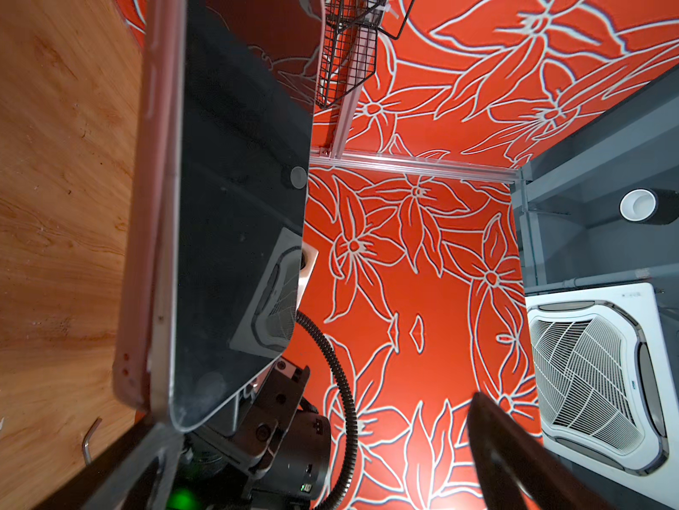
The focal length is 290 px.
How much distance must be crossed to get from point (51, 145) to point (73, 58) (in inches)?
4.41

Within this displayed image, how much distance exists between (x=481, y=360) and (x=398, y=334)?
0.223 metres

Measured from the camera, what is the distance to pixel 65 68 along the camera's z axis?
1.040 ft

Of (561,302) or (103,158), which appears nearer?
(103,158)

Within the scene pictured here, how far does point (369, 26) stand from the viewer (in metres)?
0.424

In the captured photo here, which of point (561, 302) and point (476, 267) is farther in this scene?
point (561, 302)

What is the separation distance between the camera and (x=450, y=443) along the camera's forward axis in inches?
27.97

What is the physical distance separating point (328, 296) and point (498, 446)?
0.658 meters

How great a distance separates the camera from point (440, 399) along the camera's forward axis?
2.385ft

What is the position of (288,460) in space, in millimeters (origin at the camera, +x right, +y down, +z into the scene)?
(-37, 137, 207)

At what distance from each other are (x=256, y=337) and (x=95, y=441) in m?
0.541

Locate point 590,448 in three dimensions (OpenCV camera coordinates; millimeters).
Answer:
(1404, 1014, 1741)

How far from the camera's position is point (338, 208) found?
79.0 centimetres

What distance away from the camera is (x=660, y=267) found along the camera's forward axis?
1.538 m

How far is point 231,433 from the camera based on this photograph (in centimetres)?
13.9

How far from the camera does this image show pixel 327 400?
2.247ft

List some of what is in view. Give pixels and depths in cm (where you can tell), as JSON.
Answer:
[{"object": "phone", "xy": [232, 222], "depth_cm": 9.0}, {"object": "pink case", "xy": [137, 264]}]

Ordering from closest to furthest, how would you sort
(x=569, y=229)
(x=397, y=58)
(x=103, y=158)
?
1. (x=103, y=158)
2. (x=397, y=58)
3. (x=569, y=229)
